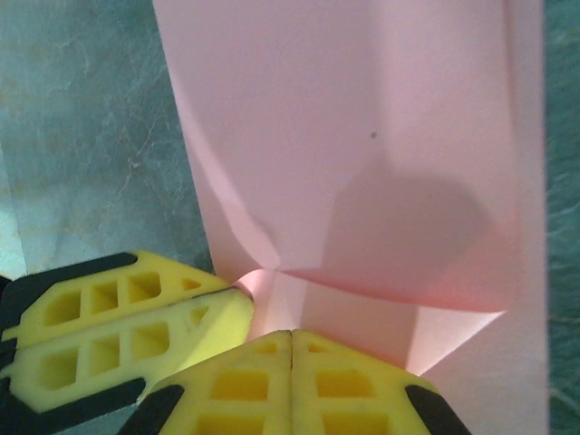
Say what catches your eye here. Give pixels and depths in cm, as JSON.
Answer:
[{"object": "sheet", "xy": [362, 136], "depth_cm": 7.7}]

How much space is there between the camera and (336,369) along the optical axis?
0.231 feet

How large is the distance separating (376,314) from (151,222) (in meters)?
0.119

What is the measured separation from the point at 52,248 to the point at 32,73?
6.54 inches

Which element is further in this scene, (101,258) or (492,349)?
(101,258)

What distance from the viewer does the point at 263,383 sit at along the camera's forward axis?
0.233ft

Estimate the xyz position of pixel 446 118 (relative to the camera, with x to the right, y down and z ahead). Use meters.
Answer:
(0.028, -0.017, 0.064)

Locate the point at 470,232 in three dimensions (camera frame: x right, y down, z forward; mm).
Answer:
(32, 3, 65)

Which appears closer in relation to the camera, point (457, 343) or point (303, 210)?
point (457, 343)

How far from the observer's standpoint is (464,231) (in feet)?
0.214

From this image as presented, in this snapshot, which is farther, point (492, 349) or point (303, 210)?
point (303, 210)

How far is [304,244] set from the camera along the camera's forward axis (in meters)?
0.096

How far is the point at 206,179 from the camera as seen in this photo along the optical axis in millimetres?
124

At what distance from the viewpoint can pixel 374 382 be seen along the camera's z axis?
0.065m

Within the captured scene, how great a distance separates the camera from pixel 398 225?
0.075 m

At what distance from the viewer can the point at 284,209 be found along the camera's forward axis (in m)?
0.099

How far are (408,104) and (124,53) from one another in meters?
0.137

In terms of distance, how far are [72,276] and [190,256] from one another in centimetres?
4.2
